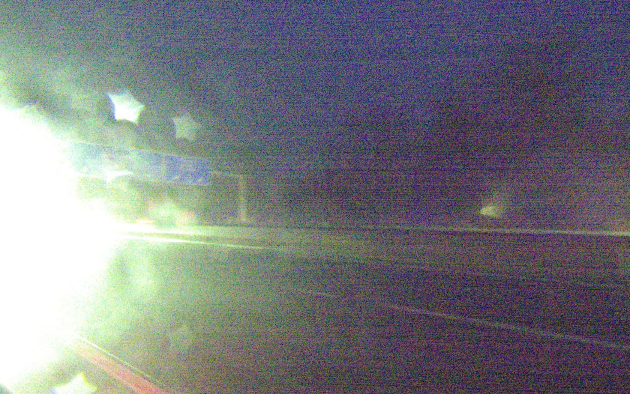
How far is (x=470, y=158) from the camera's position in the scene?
2348 inches

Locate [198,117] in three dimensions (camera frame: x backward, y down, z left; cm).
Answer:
(-198, -41, 63)

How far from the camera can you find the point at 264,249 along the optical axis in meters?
14.0

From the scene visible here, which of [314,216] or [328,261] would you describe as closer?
[328,261]

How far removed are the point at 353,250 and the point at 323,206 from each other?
46.1 meters

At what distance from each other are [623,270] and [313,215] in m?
48.0

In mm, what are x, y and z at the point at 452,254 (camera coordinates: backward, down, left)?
(-10010, 1477, -3589)

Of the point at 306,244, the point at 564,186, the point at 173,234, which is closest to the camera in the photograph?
the point at 306,244

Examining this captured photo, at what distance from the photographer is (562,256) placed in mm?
8530

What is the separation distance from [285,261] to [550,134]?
43647mm

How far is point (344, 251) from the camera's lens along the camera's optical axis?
12.0 m

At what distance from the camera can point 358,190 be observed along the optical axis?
58908mm

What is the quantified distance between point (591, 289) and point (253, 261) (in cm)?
782

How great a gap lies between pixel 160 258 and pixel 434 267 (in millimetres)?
8264

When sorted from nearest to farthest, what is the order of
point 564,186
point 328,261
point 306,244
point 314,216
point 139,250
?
point 328,261
point 306,244
point 139,250
point 564,186
point 314,216

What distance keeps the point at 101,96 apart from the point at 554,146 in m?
50.7

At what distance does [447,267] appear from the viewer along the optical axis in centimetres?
967

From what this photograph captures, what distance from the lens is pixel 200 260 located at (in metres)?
11.1

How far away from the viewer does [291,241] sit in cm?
1351

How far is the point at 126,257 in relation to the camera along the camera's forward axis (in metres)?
12.0

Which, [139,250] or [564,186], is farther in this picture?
[564,186]

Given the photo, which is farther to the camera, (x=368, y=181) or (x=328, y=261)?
(x=368, y=181)

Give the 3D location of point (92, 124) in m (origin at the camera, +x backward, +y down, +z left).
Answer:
(-1.24, -0.24, 0.76)
